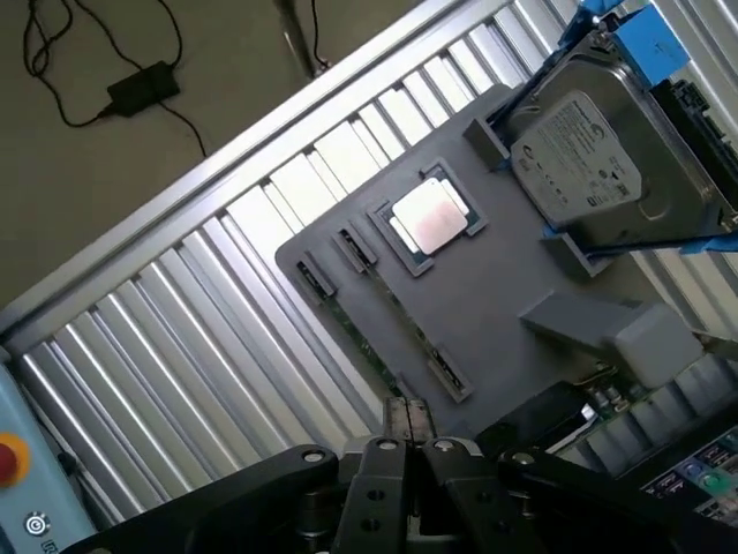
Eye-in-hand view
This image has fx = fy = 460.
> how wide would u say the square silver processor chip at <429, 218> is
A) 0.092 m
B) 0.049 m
B
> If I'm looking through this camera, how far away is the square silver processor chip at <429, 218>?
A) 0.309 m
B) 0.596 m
A
